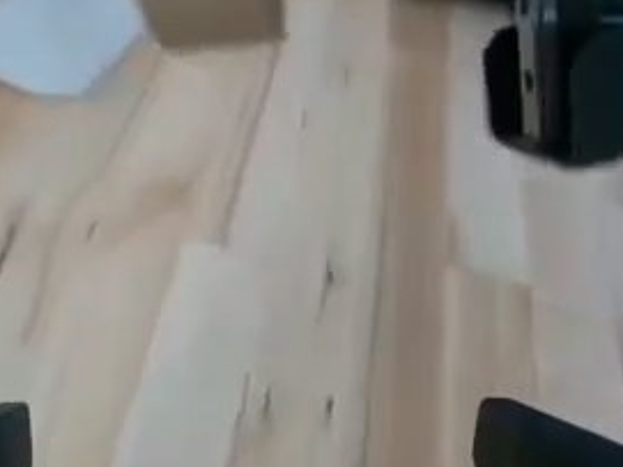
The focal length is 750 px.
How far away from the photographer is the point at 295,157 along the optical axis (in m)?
0.433

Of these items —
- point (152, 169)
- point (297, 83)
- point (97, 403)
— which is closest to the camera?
point (97, 403)

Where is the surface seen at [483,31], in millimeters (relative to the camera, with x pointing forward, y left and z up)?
(580, -120, 144)

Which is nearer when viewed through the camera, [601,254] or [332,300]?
[332,300]

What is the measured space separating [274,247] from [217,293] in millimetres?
45

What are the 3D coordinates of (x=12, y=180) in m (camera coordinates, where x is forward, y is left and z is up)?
(0.367, 0.153, 0.028)

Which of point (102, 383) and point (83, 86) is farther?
point (83, 86)

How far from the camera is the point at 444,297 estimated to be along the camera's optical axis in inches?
15.22

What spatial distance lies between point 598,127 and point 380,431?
0.171m

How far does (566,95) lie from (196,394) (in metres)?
0.187

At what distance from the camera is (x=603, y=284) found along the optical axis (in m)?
0.422

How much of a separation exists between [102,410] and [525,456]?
23.1cm

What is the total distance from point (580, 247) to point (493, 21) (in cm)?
22.5

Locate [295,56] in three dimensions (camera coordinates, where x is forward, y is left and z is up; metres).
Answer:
(0.502, 0.013, 0.114)

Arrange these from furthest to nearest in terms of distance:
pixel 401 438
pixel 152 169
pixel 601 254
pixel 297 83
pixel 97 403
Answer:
1. pixel 297 83
2. pixel 601 254
3. pixel 152 169
4. pixel 401 438
5. pixel 97 403

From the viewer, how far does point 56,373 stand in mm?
298

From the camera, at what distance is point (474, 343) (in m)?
0.371

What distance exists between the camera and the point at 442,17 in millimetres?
580

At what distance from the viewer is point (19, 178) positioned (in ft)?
1.210

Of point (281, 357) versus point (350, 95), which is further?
point (350, 95)

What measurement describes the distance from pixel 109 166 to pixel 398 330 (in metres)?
0.172

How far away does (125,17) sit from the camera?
0.432 metres

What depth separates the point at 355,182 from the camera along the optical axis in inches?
16.96
